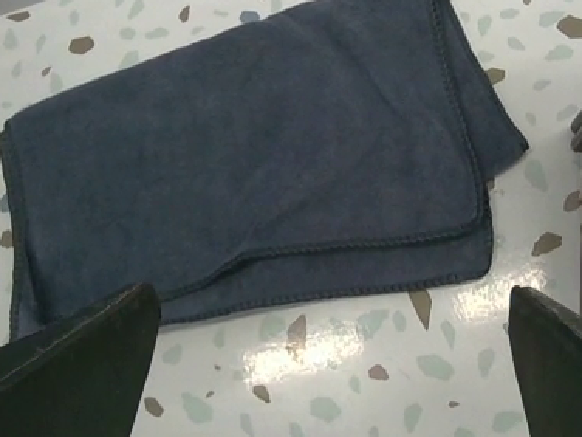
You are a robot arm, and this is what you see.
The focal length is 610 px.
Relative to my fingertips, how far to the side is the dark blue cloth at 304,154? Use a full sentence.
The horizontal offset in the image from the tool tip to the dark blue cloth at 304,154 is 27mm left.
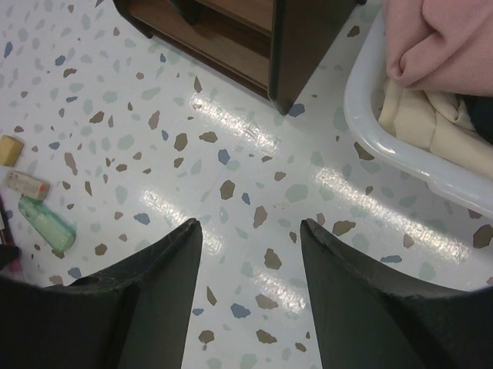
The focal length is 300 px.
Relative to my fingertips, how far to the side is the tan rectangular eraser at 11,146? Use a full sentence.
The horizontal offset in the image from the tool tip to the tan rectangular eraser at 11,146 is 285mm left.
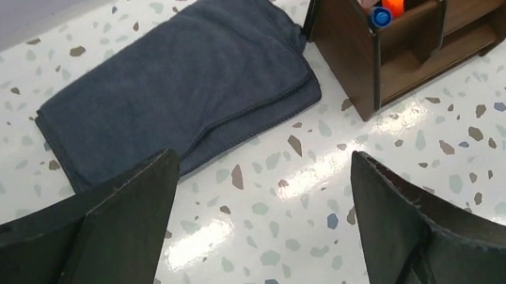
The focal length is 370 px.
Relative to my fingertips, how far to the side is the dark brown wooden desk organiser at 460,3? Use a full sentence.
The horizontal offset in the image from the tool tip to the dark brown wooden desk organiser at 460,3 is 198mm right.
